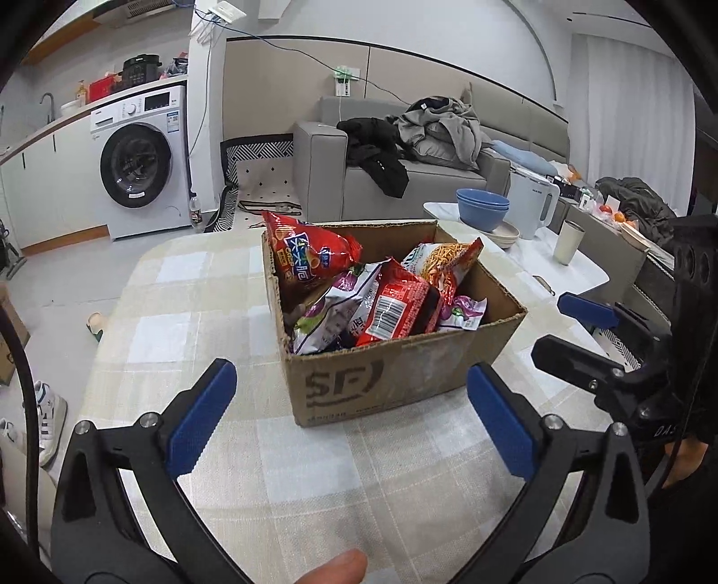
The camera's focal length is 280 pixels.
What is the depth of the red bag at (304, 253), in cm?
28.4
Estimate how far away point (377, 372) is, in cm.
22.3
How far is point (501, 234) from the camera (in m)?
0.948
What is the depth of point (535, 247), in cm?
103.2
